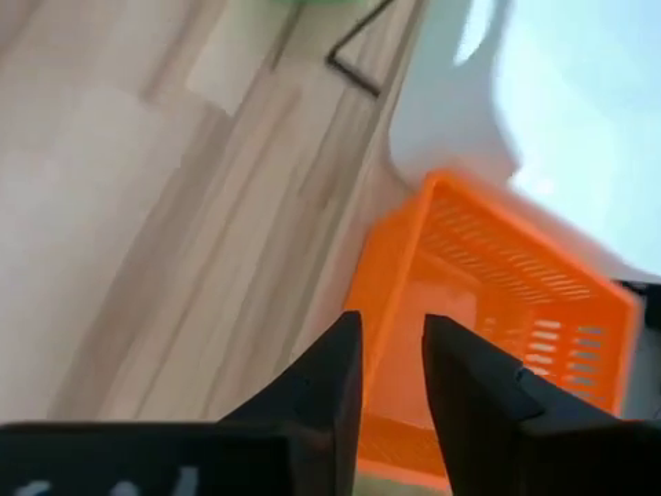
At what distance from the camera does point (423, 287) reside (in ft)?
0.84

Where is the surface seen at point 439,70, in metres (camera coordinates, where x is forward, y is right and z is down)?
(0.198, 0.049, -0.079)

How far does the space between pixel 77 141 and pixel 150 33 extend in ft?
0.31

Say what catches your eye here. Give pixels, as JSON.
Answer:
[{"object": "orange basket", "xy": [496, 331]}]

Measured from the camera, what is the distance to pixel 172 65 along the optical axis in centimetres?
32.8

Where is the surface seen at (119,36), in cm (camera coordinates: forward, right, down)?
(31.3, -14.4, -14.4)

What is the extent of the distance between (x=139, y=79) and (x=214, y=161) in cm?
7.3

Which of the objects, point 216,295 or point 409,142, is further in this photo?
point 216,295

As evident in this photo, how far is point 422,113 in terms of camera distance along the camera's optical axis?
208 mm

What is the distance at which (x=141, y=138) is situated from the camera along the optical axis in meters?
0.32

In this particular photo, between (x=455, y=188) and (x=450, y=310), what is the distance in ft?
0.33

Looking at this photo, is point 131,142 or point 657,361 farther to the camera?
point 657,361

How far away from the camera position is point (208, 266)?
1.094ft

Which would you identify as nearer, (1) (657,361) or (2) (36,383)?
(2) (36,383)

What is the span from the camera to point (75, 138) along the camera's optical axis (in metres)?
0.30

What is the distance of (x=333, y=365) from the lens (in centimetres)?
7.5

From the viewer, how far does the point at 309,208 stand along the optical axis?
1.222 feet

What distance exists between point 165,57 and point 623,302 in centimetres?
33.6
